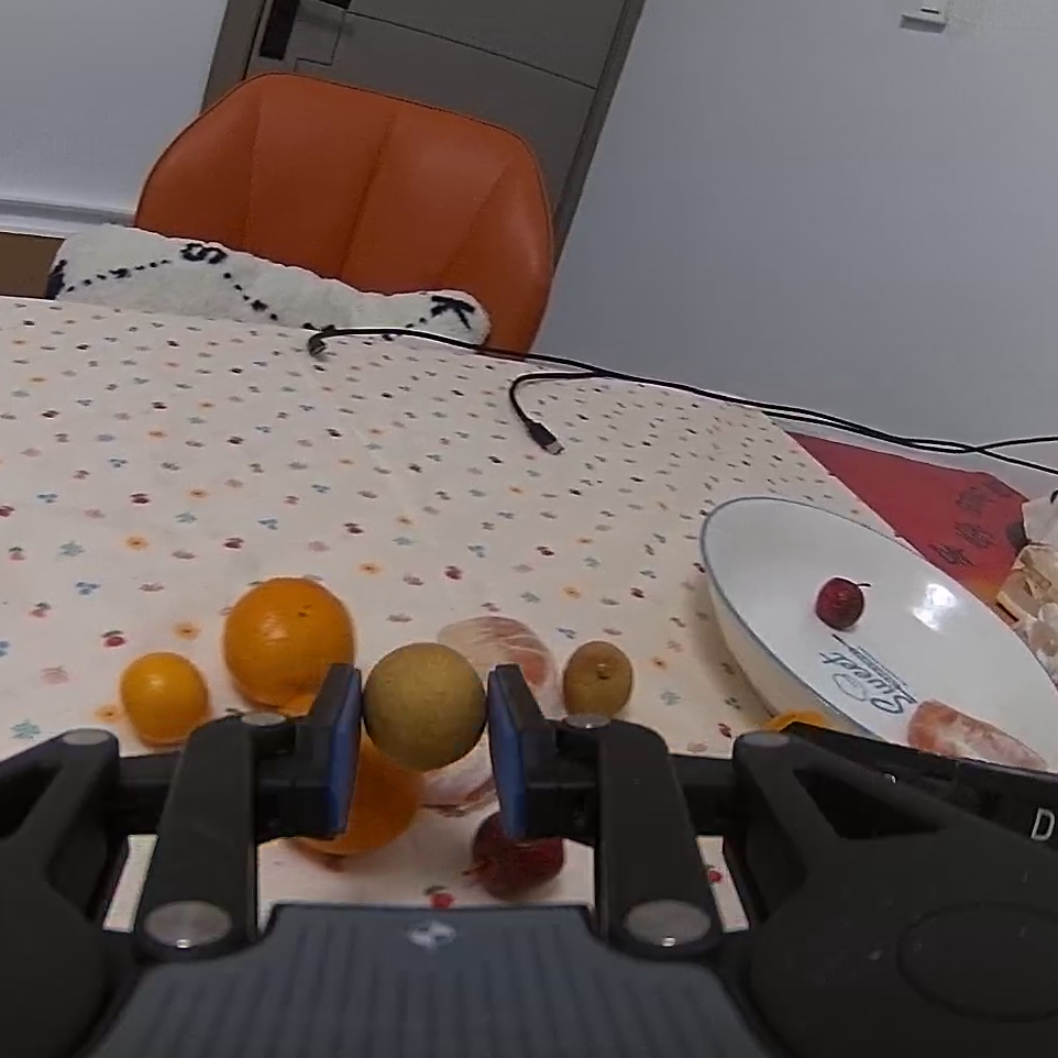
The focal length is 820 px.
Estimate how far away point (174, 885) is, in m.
0.065
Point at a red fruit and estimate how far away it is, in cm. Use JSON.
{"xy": [506, 864], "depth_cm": 19.0}
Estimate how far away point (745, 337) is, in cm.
132.2
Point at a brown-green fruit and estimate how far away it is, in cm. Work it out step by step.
Pixel: (421, 696)
Edge pixels: (424, 643), (424, 771)
Size in pixels = 771 - 643 = 128 px
Actual size: about 2.4 cm
Distance = focal length * actual size / size in pixels = 820 * 2.4 / 128 = 15.4 cm
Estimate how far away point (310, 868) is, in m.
0.189
